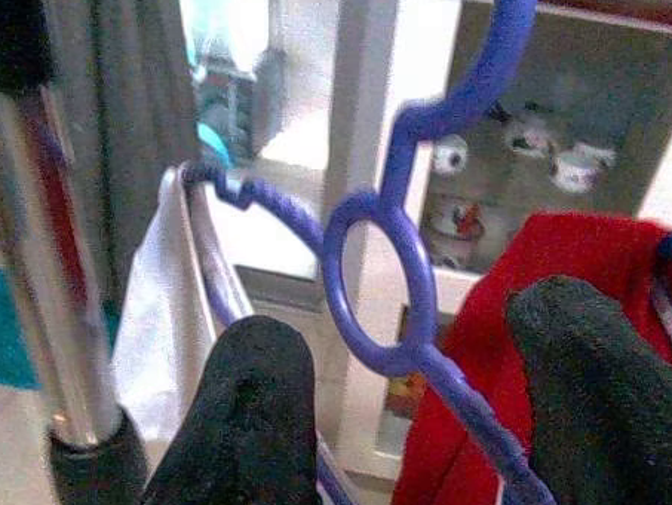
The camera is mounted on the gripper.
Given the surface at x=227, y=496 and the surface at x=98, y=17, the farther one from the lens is the surface at x=98, y=17.
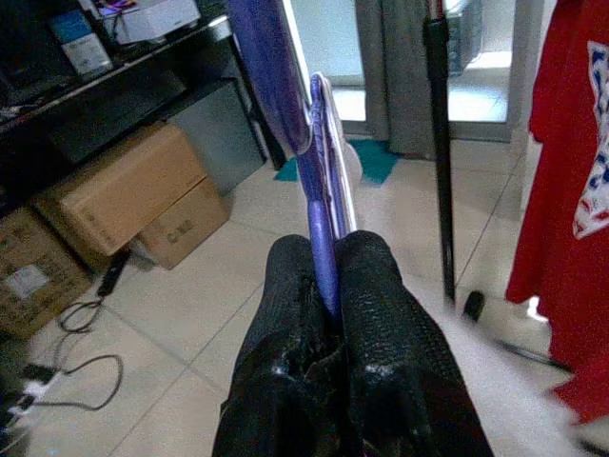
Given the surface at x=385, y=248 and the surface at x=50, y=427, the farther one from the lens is the surface at x=50, y=427.
